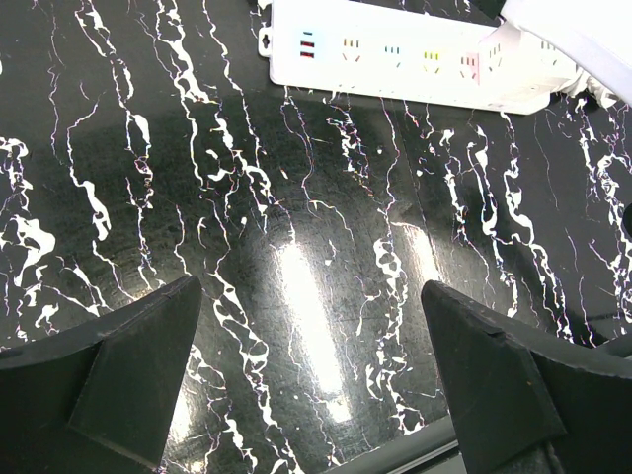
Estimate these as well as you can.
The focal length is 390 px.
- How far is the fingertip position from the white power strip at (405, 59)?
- 31.0 centimetres
